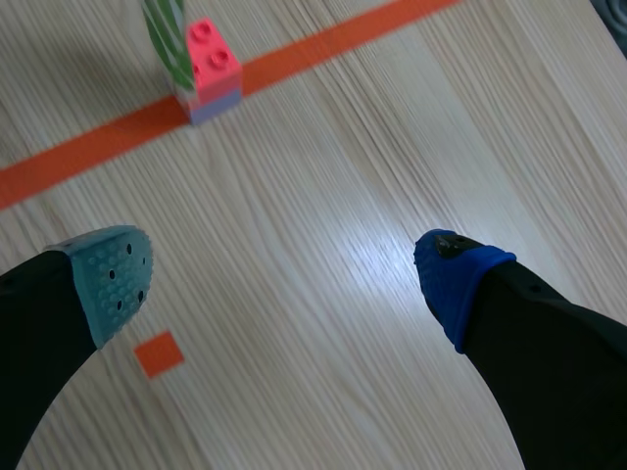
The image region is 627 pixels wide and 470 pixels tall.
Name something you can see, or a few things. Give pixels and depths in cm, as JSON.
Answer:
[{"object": "pink block", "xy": [211, 61], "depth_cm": 19.7}]

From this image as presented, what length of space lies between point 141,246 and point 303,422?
0.495ft

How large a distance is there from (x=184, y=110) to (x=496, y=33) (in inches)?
9.24

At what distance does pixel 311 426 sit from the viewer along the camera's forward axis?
0.215 m

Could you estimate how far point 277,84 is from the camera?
9.59 inches

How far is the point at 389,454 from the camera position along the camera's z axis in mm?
221

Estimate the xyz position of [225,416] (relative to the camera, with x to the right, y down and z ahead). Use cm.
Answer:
(-5.1, 10.0, 20.7)

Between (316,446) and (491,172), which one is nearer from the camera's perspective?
(316,446)

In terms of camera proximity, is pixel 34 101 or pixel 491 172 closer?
pixel 34 101

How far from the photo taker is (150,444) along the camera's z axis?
7.78 inches

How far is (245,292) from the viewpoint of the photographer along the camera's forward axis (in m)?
0.219

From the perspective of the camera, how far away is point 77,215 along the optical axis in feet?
0.682

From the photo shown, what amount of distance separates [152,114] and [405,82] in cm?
16.5

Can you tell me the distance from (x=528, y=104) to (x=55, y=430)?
1.179 feet

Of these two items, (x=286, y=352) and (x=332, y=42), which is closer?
(x=286, y=352)

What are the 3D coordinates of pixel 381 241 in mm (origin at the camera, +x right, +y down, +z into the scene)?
(39, 5, 241)

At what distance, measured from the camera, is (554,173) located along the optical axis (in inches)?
10.88

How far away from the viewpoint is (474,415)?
9.26 inches
